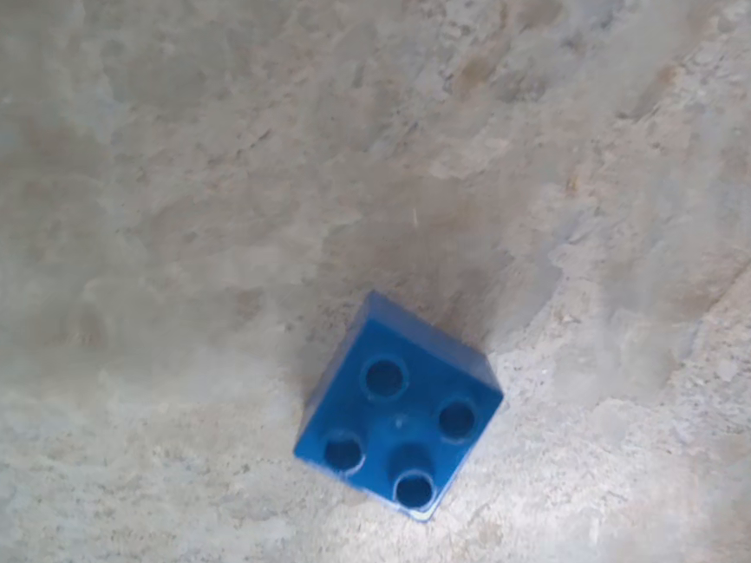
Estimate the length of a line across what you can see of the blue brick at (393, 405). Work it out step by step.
Actual size ≈ 3.1 cm
Edge pixels: (330, 371), (474, 449)
Apparent size = sqrt((474 - 330)^2 + (449 - 371)^2) = 164 px
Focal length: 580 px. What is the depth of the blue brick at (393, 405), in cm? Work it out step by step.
Depth = focal length * actual size / apparent size = 580 * 3.1 / 164 = 11.0 cm
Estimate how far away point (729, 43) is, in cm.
11.5
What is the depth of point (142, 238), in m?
0.11
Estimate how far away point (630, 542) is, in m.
0.14
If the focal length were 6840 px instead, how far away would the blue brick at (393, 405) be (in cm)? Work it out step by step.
Depth = focal length * actual size / apparent size = 6840 * 3.1 / 164 = 129.3 cm
